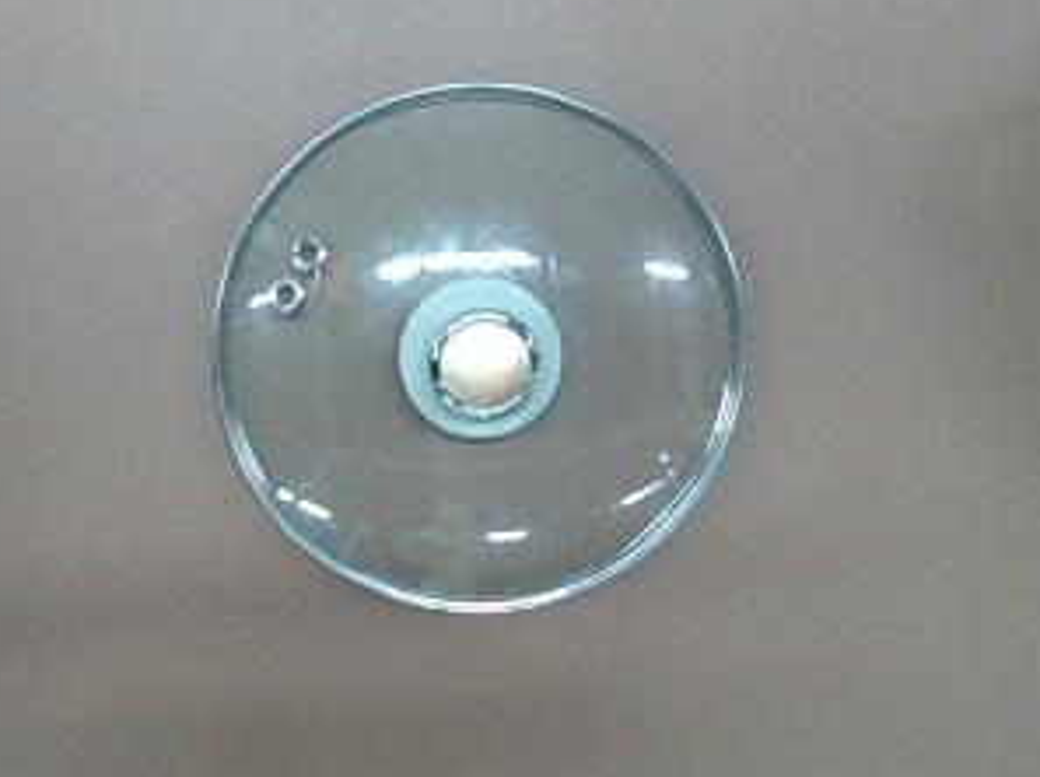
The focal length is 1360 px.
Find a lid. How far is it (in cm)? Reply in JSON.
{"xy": [481, 299], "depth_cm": 60.0}
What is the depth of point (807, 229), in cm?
61.0
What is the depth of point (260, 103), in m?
0.609
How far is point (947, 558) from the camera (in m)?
0.618
